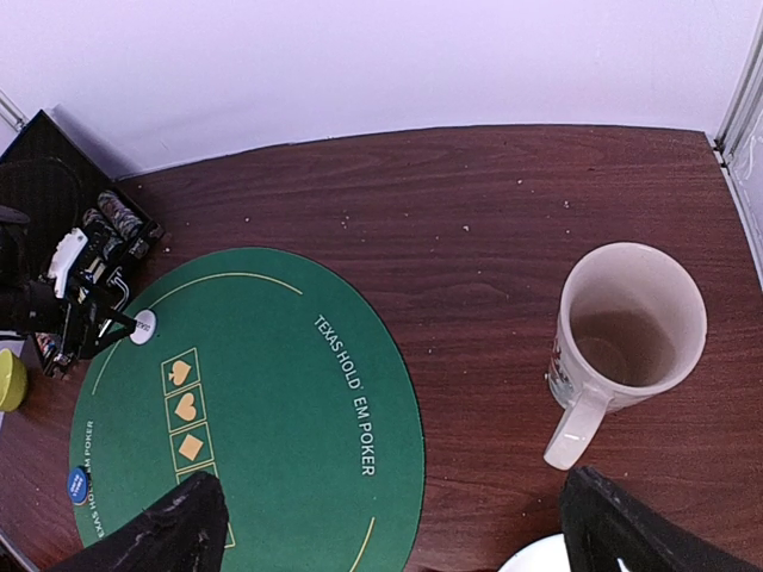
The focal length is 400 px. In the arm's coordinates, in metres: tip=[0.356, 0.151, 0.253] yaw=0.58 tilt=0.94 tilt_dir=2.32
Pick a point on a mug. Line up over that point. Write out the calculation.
Mug: at (632, 327)
Spot straight below the gripper: (463, 491)
Error right in the image ≈ 0.144 m
Error up in the image ≈ 0.103 m
Image right, in the arm's axes = (cos(yaw), sin(yaw)) = (cos(0.58), sin(0.58)) = (0.836, 0.548)
Image up, in the arm's axes = (-sin(yaw), cos(yaw)) = (-0.548, 0.836)
Move = error right · image right + error up · image up = 0.144 · (0.836, 0.548) + 0.103 · (-0.548, 0.836) = (0.064, 0.165) m
Target = tip + move = (0.356, 0.151) + (0.064, 0.165) = (0.420, 0.316) m
Distance to move = √(0.064² + 0.165²) = 0.177 m
Already lined up (within 0.02 m)? 0.177 ≥ 0.02, so no
